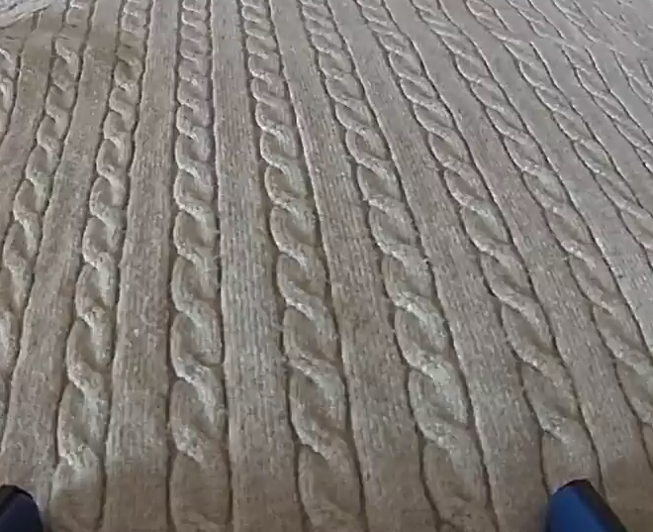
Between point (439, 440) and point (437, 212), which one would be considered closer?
point (439, 440)

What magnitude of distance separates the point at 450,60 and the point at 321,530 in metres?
0.189

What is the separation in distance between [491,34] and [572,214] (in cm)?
12.4

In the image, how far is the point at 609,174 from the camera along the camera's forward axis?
18.4cm

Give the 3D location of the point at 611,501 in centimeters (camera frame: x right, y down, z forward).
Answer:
(5.9, 4.6, 10.7)

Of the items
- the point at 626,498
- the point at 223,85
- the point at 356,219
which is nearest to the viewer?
the point at 626,498

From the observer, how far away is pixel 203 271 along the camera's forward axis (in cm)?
14.5

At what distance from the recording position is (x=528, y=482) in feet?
0.363

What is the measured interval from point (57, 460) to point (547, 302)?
118 millimetres

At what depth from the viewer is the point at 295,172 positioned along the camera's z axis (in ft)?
0.572

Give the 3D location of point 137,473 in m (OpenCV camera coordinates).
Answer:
(-0.036, 0.039, 0.108)

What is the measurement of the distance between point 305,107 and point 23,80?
0.363 feet

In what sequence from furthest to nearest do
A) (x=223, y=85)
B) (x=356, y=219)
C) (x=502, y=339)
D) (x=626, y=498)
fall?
(x=223, y=85) > (x=356, y=219) > (x=502, y=339) > (x=626, y=498)

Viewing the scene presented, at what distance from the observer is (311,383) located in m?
0.125

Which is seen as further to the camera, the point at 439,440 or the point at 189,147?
the point at 189,147

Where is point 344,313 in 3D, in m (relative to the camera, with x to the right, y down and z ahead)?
(0.004, 0.011, 0.139)

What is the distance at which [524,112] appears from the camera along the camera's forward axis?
0.207 metres

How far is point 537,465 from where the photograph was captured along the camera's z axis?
0.113 m

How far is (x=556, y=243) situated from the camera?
0.160m

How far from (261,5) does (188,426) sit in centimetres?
21.4

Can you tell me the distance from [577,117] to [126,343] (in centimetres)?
17.5

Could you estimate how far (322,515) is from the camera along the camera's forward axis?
0.105 meters
